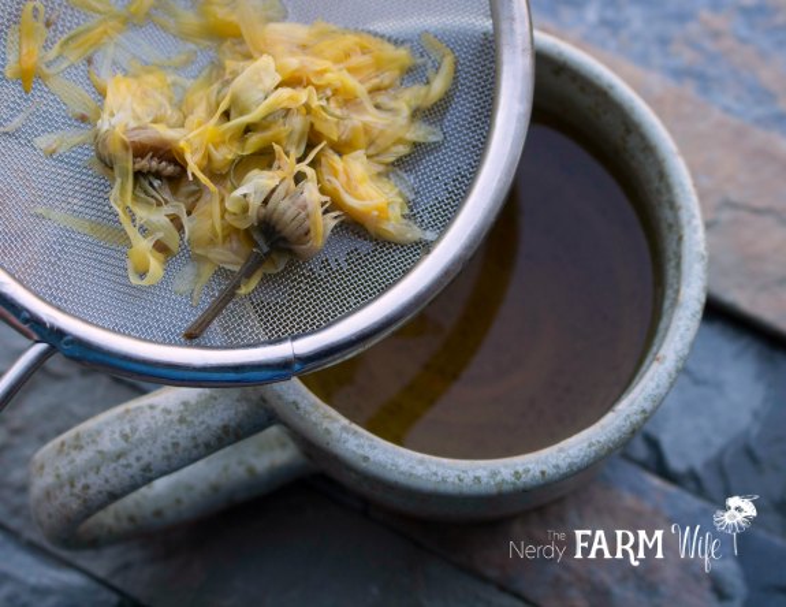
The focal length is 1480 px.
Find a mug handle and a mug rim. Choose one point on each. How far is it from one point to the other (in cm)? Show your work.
Mug handle: pixel (159, 464), depth: about 26.0 cm
Mug rim: pixel (611, 420), depth: about 25.9 cm
Difference in the image plane: about 8.0 cm
Depth difference = 26.0 - 25.9 = 0.1 cm
Total distance = sqrt(difference in the image plane^2 + depth difference^2) = sqrt(8.0^2 + 0.1^2) = 8.0 cm
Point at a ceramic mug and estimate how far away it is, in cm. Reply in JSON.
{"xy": [309, 438], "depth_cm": 25.9}
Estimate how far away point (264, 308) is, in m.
0.268
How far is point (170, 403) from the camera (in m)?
0.262
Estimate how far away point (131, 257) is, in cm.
26.6
